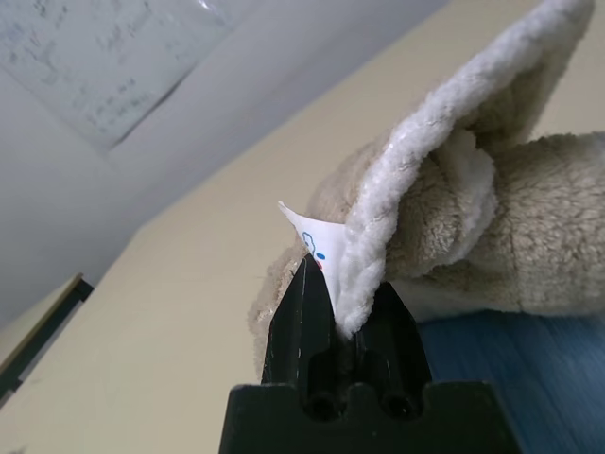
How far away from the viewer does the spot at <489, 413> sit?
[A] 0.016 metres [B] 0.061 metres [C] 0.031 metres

B

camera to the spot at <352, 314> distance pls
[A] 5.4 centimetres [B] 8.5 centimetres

B

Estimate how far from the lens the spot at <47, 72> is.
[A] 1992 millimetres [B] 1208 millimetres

B

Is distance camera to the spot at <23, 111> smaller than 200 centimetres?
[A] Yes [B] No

A

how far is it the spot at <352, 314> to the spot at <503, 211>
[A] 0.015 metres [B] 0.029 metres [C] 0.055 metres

C

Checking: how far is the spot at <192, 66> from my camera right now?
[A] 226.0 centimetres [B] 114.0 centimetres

B

